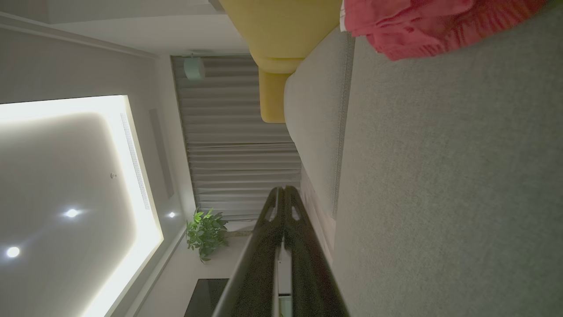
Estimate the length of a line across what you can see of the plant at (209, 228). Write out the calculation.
Actual size ≈ 66.4 cm
Opposite edges: (187, 246), (222, 219)
Apparent size = sqrt((222 - 187)^2 + (246 - 219)^2) = 44 px
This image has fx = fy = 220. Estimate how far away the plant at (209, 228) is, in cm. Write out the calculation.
Depth = focal length * actual size / apparent size = 220 * 66.4 / 44 = 332.0 cm
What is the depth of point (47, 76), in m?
1.713
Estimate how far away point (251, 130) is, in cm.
374.2
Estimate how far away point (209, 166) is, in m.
3.976
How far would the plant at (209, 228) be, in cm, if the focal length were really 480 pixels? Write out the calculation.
Depth = focal length * actual size / apparent size = 480 * 66.4 / 44 = 724.4 cm
